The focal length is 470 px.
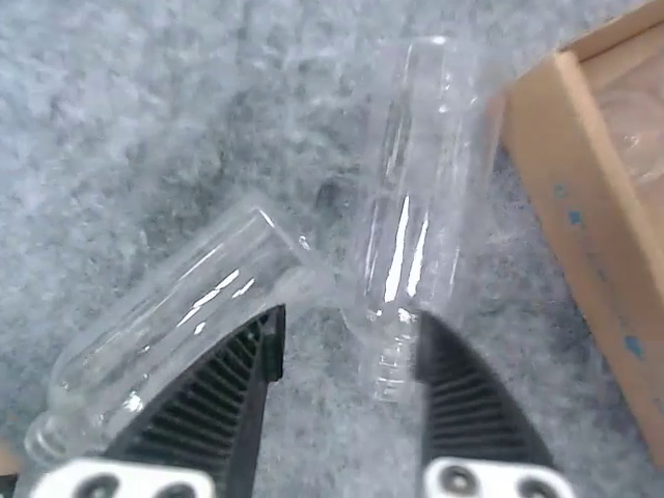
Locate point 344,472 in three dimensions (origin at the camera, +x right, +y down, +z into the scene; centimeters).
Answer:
(0.1, 8.7, 18.2)

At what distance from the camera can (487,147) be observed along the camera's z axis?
181 millimetres

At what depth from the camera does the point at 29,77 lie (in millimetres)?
180

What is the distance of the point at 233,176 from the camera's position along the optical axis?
0.182 meters

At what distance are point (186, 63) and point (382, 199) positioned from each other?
0.092 m

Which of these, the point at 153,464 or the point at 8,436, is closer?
the point at 153,464

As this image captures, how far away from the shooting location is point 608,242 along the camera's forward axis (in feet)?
0.467

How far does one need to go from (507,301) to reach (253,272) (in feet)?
0.328

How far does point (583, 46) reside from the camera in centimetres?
16.2

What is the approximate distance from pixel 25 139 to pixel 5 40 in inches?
1.60

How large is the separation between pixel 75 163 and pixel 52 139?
1.3 cm

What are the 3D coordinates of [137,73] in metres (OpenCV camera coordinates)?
(-0.078, -0.068, 0.180)

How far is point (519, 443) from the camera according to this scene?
8.6cm

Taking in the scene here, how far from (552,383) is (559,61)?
120 millimetres

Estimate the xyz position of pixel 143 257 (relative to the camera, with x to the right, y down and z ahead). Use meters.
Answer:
(-0.076, 0.003, 0.180)

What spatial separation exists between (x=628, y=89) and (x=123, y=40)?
0.196 metres

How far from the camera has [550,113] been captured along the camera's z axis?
14.2cm

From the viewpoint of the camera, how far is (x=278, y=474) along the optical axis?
0.596ft

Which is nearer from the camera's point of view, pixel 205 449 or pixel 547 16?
pixel 205 449

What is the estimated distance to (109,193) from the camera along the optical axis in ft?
0.590

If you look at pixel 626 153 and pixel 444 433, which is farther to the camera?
pixel 626 153
